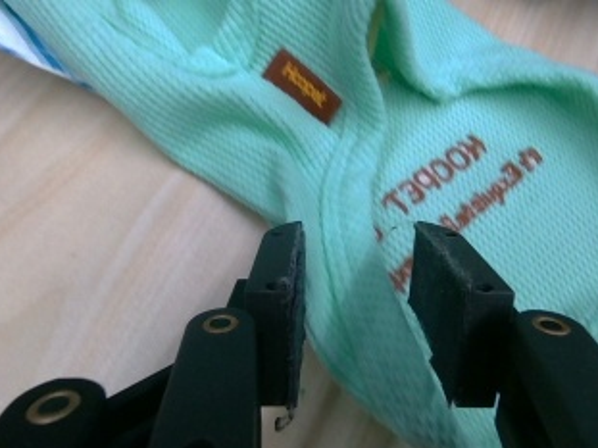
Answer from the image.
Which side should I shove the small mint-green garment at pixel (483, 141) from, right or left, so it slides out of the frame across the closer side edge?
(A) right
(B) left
(B)

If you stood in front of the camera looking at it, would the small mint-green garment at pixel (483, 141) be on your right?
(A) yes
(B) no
(B)

